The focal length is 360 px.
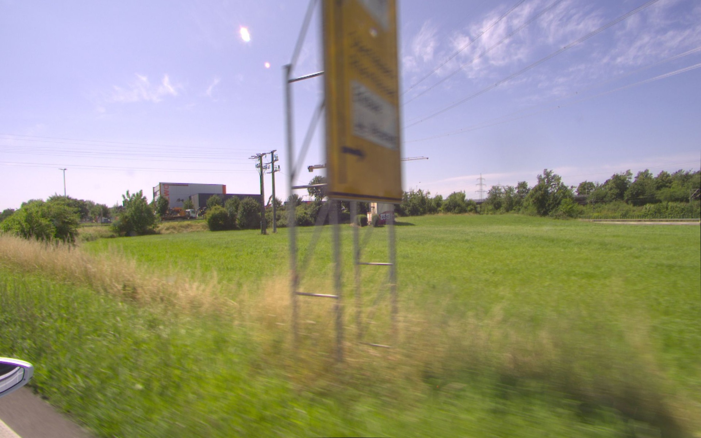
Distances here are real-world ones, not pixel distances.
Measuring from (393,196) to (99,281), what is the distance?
21.1 ft

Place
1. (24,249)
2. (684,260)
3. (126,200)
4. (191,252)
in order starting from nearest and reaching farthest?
(24,249)
(684,260)
(191,252)
(126,200)

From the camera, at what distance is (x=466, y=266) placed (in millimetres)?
18694

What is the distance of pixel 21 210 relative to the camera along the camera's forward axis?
25790 mm

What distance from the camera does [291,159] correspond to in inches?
136

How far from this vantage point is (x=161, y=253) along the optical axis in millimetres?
29196

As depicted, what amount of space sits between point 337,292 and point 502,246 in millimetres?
19993

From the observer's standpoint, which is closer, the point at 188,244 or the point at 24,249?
the point at 24,249

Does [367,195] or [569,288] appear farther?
[569,288]

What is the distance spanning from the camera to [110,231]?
7026cm

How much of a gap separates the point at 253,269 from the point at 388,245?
16.4 metres

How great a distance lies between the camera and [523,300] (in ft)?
35.9

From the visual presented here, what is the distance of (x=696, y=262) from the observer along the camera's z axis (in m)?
18.1

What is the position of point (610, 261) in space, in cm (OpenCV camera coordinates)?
(1364, 178, 1883)

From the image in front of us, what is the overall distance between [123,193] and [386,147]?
90.7m

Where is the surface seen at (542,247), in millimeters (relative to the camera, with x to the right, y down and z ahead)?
(14359, 1549, 26823)

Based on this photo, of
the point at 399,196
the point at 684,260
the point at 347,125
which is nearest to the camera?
the point at 347,125

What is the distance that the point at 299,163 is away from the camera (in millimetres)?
3397

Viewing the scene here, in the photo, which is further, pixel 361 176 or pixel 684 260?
pixel 684 260

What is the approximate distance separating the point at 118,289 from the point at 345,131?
246 inches

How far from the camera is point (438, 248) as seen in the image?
2946 cm

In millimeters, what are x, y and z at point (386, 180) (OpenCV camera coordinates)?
(404, -501, 4105)

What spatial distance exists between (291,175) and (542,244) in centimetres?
2882
